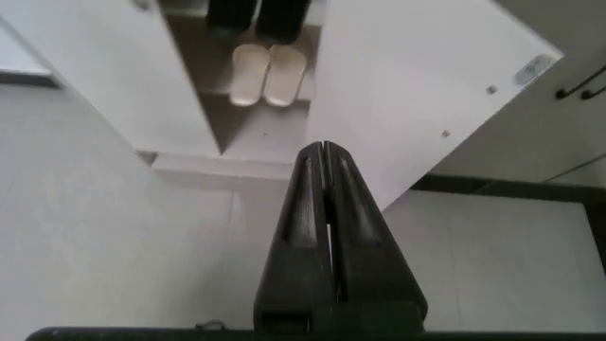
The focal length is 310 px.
Let me know the depth of pixel (108, 174). No need to be exact. Write numbers in words. One hundred four centimetres.
Estimate the distance from the camera to pixel (459, 274). No need to be exact. Write numbers in words. Ninety-six centimetres.
i need the depth for pixel (24, 136)
No need to be exact. Write numbers in words. One hundred eight centimetres.
Please report the distance between the lens and pixel (26, 131). No need to be exact. Write numbers in words. One hundred nine centimetres.
What depth would a depth sensor at the camera report for pixel (98, 153)? No need to be exact. Write numbers in words. One hundred seven centimetres.
Say the depth of pixel (149, 231). No need to be exact. Write numbers in words. Ninety-seven centimetres.
